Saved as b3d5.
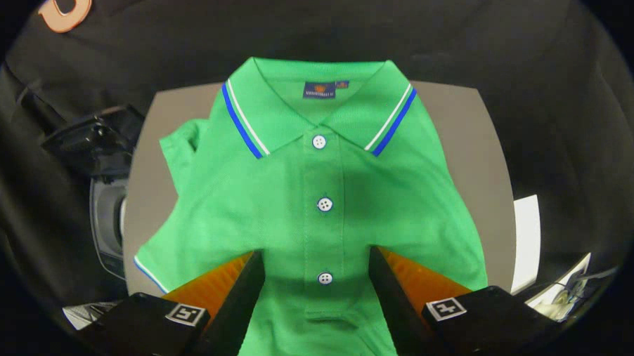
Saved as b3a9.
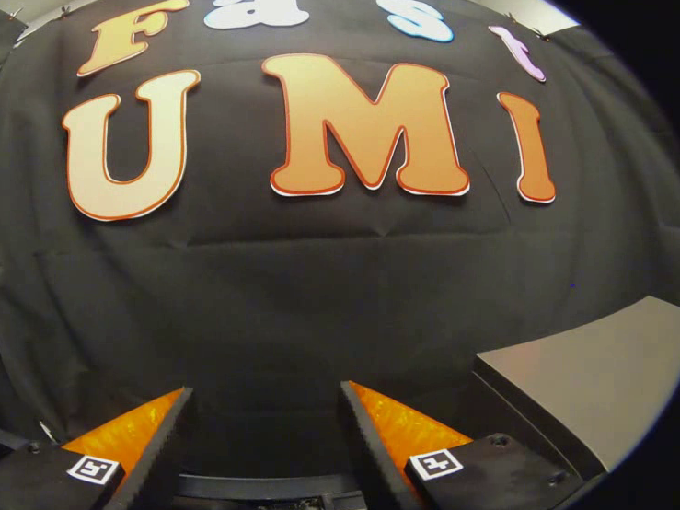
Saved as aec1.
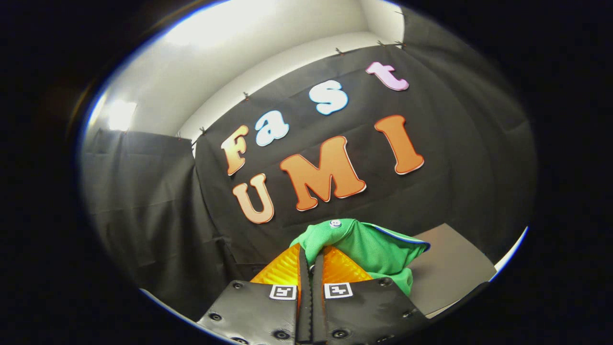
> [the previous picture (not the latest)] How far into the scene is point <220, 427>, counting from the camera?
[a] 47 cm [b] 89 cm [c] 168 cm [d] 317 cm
[a] 47 cm
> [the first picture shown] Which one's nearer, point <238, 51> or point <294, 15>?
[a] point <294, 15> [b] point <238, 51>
[a] point <294, 15>
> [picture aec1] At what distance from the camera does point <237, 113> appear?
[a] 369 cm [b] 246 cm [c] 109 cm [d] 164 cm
[c] 109 cm
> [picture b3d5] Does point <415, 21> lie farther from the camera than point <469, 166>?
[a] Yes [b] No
[a] Yes
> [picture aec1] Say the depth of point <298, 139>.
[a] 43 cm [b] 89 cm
[b] 89 cm
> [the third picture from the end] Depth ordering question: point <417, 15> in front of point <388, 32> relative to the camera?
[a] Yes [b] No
[a] Yes
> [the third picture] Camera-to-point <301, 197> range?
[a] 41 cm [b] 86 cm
[b] 86 cm
